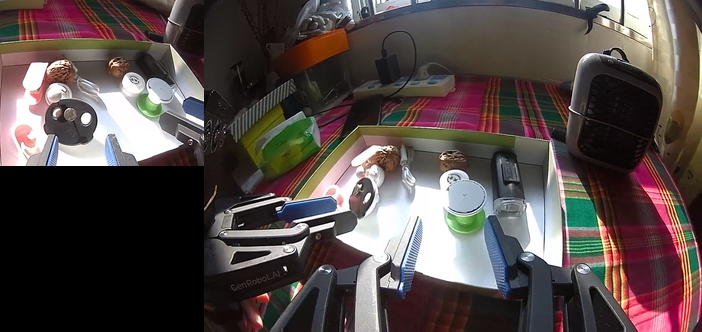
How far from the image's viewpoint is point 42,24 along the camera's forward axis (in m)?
0.266

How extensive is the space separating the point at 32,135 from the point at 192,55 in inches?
12.42

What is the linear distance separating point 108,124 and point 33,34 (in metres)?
0.180

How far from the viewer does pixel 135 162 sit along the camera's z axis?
3.50 inches

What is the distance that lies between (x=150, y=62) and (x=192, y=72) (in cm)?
6.3

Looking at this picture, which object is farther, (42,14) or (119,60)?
(42,14)

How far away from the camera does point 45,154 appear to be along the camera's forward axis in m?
0.089

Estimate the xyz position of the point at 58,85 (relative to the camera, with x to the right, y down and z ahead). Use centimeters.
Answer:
(-4.0, 0.2, 15.9)

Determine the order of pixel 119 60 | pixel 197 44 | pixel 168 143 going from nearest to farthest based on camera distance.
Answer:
pixel 168 143 < pixel 119 60 < pixel 197 44

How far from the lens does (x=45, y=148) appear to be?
0.312 feet

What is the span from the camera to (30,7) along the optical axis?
304 millimetres

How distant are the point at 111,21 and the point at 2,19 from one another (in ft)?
0.696

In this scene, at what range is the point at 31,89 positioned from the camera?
5.85 inches

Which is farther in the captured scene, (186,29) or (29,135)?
(186,29)

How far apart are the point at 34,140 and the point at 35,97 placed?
5.0 cm

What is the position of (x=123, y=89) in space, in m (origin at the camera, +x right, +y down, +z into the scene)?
(0.025, 0.007, 0.201)

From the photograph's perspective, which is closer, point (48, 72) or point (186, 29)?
point (48, 72)

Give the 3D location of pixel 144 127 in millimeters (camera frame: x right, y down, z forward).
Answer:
(48, 48, 183)

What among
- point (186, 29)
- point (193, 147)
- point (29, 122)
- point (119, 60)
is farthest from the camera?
point (186, 29)

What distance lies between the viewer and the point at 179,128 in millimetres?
127

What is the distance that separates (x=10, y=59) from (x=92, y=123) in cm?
12.2

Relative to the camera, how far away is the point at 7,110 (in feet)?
0.496

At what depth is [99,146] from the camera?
0.508 ft
